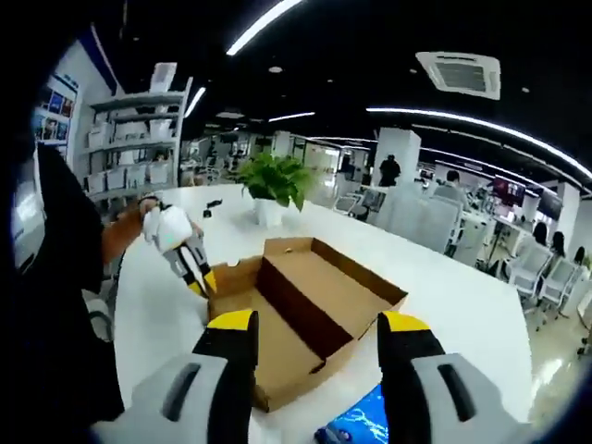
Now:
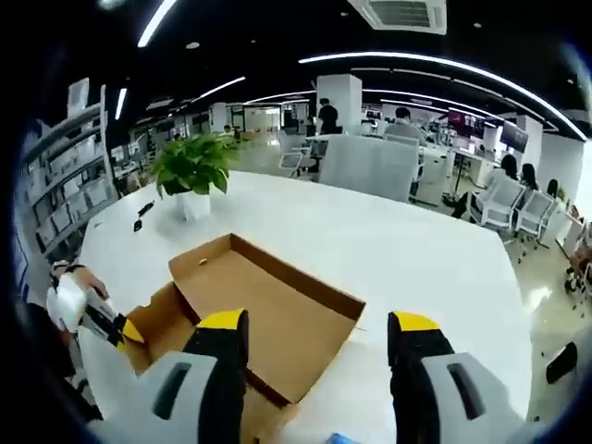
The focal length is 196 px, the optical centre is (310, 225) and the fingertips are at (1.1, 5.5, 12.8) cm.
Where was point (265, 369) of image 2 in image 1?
[336, 317]
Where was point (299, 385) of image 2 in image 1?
[358, 326]
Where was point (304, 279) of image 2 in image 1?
[365, 273]
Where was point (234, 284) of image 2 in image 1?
[314, 269]
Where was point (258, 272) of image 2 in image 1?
[331, 268]
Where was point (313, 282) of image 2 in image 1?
[371, 276]
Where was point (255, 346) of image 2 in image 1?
[330, 304]
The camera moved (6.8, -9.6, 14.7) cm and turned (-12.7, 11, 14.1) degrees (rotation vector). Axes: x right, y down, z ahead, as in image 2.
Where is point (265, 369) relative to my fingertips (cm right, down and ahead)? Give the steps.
In image 1: (336, 317)
Lens distortion: too large to triangulate
Estimated depth: about 18.1 cm
Right of the camera: about -5.3 cm
Down from the camera: about 17.1 cm
From the fingertips = (right, down, depth) - fingertips = (-5.3, 17.1, 18.1) - (1.1, 5.5, 12.8) = (-6.4, 11.6, 5.3) cm
Would the fingertips close on that exact spot? no
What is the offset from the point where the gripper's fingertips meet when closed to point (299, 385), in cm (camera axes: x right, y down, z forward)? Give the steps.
In image 1: (358, 326)
Lens distortion: too large to triangulate
Estimated depth: about 16.7 cm
Right of the camera: about -1.3 cm
Down from the camera: about 18.2 cm
From the fingertips = (right, down, depth) - fingertips = (-1.3, 18.2, 16.7) - (1.1, 5.5, 12.8) = (-2.4, 12.7, 3.9) cm
Would the fingertips close on that exact spot? no
